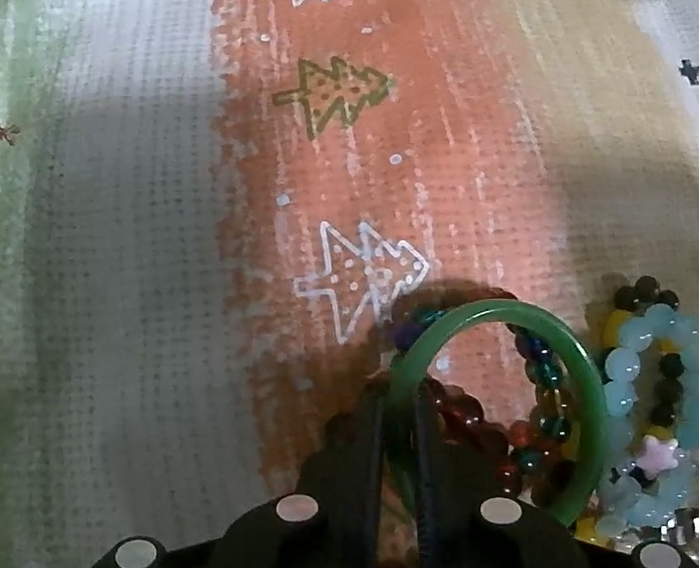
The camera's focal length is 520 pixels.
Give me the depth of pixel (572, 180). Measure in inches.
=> From the viewpoint of this photo, pixel (572, 180) is 7.0in away.
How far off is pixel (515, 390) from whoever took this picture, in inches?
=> From where the picture was taken, pixel (515, 390) is about 6.1in away.
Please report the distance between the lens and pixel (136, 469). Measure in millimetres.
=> Relative to the camera, pixel (136, 469) sits at a depth of 132mm.
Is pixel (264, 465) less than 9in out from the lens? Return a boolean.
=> true
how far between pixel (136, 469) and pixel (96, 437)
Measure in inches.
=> In the real scene, pixel (136, 469) and pixel (96, 437) are separated by 0.6in, point to point.
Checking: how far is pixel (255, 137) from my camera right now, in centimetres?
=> Pixel (255, 137) has a depth from the camera of 16.8cm.
